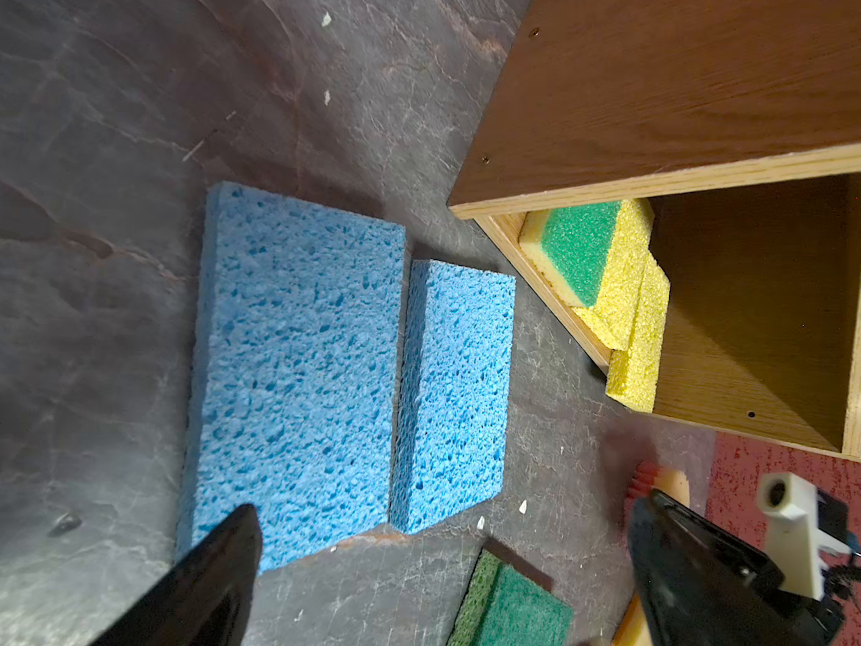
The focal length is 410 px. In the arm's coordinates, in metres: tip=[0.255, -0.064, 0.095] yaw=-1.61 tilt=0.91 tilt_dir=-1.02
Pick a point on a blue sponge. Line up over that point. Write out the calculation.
Blue sponge: pixel (288, 447)
Spot straight below the gripper: (285, 444)
Offset right in the picture ≈ 0.001 m
Offset up in the picture ≈ -0.002 m
Picture right, in the arm's axes = (cos(yaw), sin(yaw)) = (cos(-1.61), sin(-1.61)) = (-0.039, -0.999)
Picture up, in the arm's axes = (-sin(yaw), cos(yaw)) = (0.999, -0.039)
Move = offset right × picture right + offset up × picture up = 0.001 × (-0.039, -0.999) + (-0.002) × (0.999, -0.039) = (-0.002, -0.001) m
Goal = tip + move = (0.255, -0.064) + (-0.002, -0.001) = (0.253, -0.065) m
Distance to move = √((-0.002)² + (-0.001)²) = 0.002 m
Already lined up (within 0.02 m)? 0.002 < 0.02, so yes
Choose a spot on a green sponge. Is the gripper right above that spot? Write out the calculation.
Green sponge: pixel (565, 238)
Spot straight below the gripper: (285, 444)
Offset right in the picture ≈ 0.157 m
Offset up in the picture ≈ 0.077 m
Picture right, in the arm's axes = (cos(yaw), sin(yaw)) = (cos(-1.61), sin(-1.61)) = (-0.039, -0.999)
Picture up, in the arm's axes = (-sin(yaw), cos(yaw)) = (0.999, -0.039)
Move = offset right × picture right + offset up × picture up = 0.157 × (-0.039, -0.999) + 0.077 × (0.999, -0.039) = (0.071, -0.160) m
Goal = tip + move = (0.255, -0.064) + (0.071, -0.160) = (0.326, -0.224) m
Distance to move = √(0.071² + (-0.160)²) = 0.175 m
Lined up (within 0.02 m)? 0.175 ≥ 0.02, so no
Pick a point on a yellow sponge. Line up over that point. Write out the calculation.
Yellow sponge: pixel (634, 365)
Spot straight below the gripper: (285, 444)
Offset right in the picture ≈ 0.290 m
Offset up in the picture ≈ -0.011 m (measured in the arm's xy plane; from this camera angle, the point appears above the landing spot)
Picture right, in the arm's axes = (cos(yaw), sin(yaw)) = (cos(-1.61), sin(-1.61)) = (-0.039, -0.999)
Picture up, in the arm's axes = (-sin(yaw), cos(yaw)) = (0.999, -0.039)
Move = offset right × picture right + offset up × picture up = 0.290 × (-0.039, -0.999) + (-0.011) × (0.999, -0.039) = (-0.022, -0.289) m
Goal = tip + move = (0.255, -0.064) + (-0.022, -0.289) = (0.233, -0.353) m
Distance to move = √((-0.022)² + (-0.289)²) = 0.290 m
Already lined up (within 0.02 m)? 0.290 ≥ 0.02, so no
